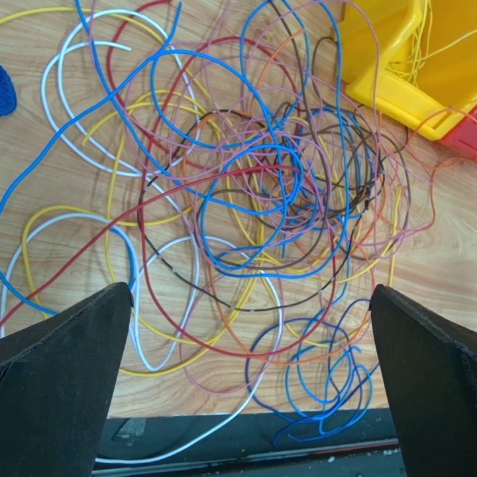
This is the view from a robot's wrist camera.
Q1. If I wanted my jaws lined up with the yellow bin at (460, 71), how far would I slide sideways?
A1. 177 mm right

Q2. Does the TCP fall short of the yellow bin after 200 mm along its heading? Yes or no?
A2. yes

